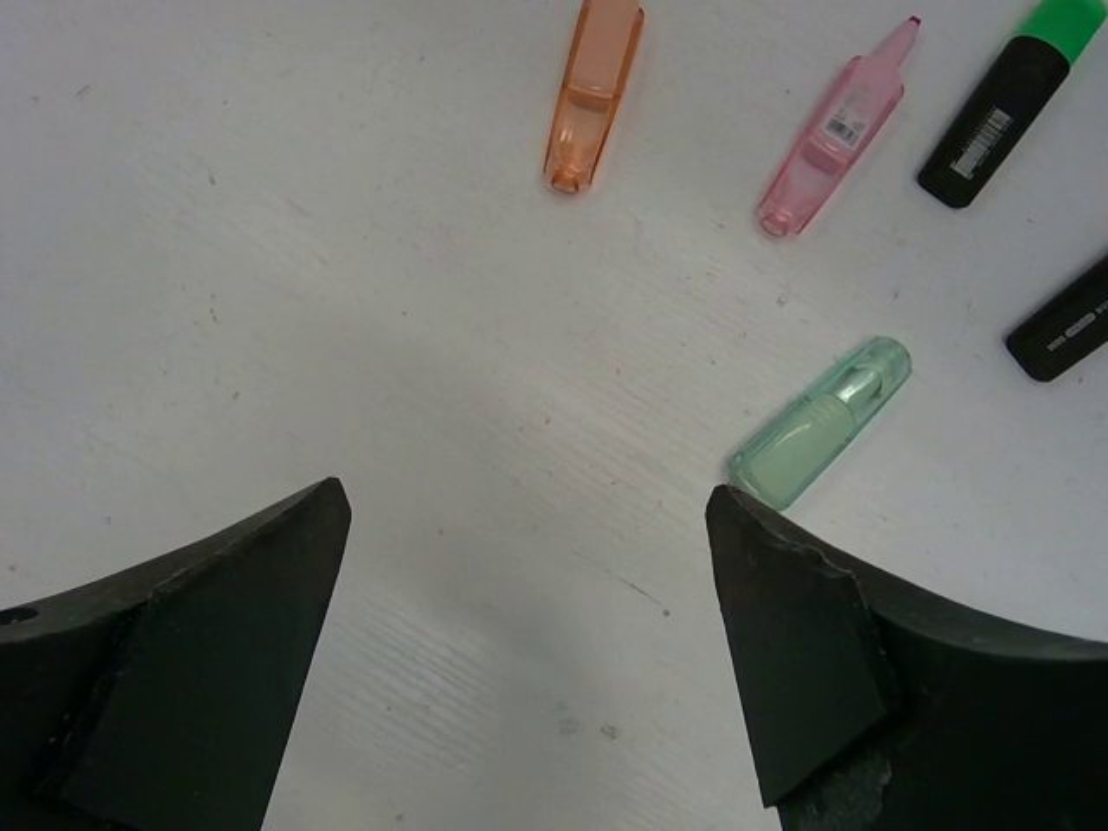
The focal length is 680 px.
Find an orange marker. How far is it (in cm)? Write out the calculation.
Position in the image: (594, 96)
Edge pixels: (561, 86), (618, 101)
Size in the image = √((618 - 561)² + (101 - 86)²) = 59 px
True size ≈ 2.4 cm
Depth = focal length × true size / size in the image = 680 × 2.4 / 59 = 27.7 cm
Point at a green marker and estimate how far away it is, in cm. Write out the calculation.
Position in the image: (819, 425)
Edge pixels: (799, 397), (848, 443)
Size in the image = √((848 - 799)² + (443 - 397)²) = 67 px
True size ≈ 2.5 cm
Depth = focal length × true size / size in the image = 680 × 2.5 / 67 = 25.4 cm
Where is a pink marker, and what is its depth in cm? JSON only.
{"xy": [835, 130], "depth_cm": 26.9}
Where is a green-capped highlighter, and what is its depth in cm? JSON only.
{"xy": [1004, 104], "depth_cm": 27.2}
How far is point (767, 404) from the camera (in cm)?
26.7
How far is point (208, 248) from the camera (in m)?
0.269
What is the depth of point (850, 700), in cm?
8.1
